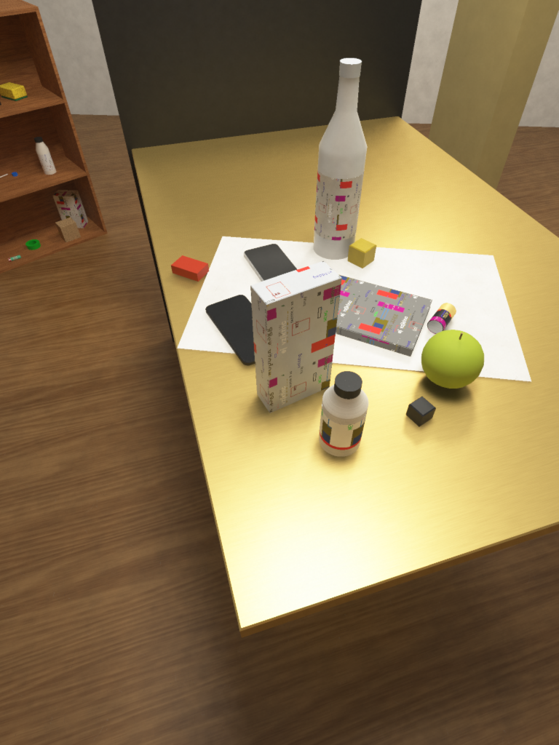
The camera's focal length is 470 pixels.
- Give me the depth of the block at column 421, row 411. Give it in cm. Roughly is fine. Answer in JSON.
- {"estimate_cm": 59}
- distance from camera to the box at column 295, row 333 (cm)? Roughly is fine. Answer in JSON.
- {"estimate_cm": 53}
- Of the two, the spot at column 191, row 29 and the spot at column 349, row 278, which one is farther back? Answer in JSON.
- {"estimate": "spot at column 191, row 29"}
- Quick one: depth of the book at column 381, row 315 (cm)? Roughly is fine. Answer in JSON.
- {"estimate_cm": 72}
